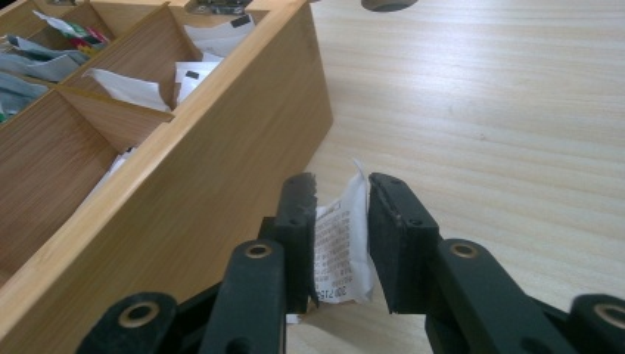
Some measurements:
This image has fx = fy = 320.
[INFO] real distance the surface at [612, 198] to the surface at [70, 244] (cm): 20.1
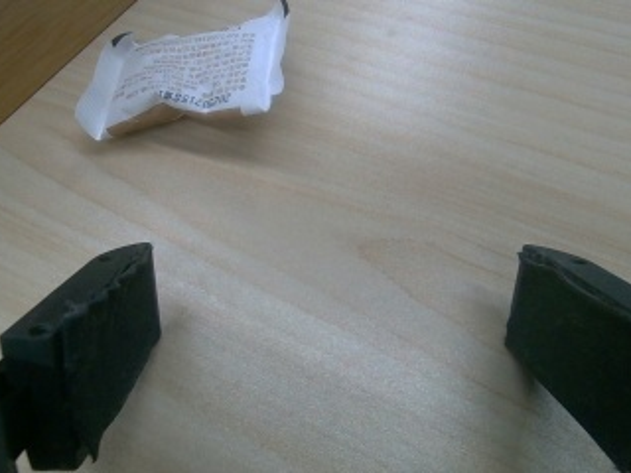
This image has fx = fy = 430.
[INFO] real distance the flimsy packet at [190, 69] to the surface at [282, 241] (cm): 5.7
